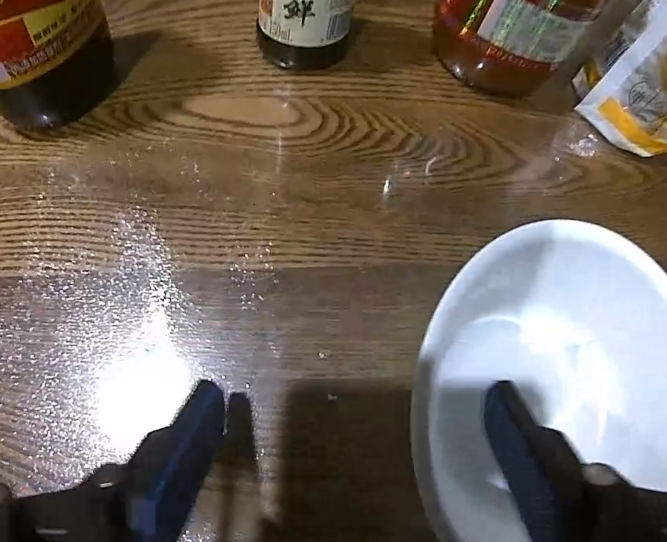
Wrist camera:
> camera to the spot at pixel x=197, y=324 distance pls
14.1 cm
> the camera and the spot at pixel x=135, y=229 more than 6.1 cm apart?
Yes
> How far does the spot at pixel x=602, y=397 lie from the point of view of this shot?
13.9 cm
